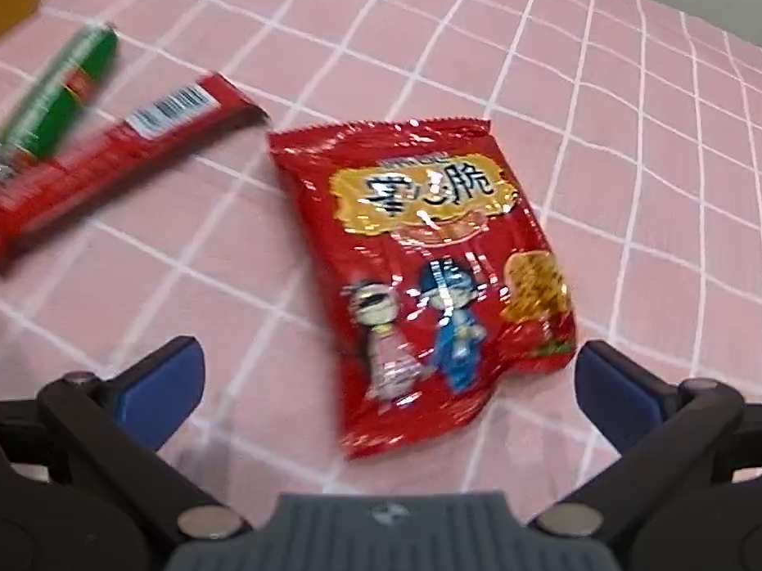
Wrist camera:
How wide is the red crisp packet seen at (x=444, y=293), for grasping purposes, in centimeters? 7.8 centimetres.
which is deeper the red foil bar seen at (x=189, y=119) or the red crisp packet seen at (x=444, y=293) The red foil bar.
The pink checked cloth and the green sausage stick: which one is nearer to the camera? The green sausage stick.
